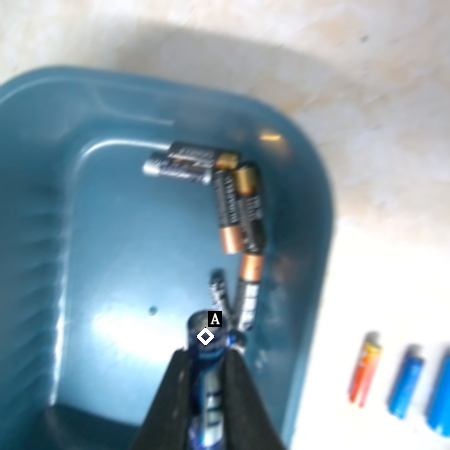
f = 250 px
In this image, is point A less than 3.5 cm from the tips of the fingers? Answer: Yes
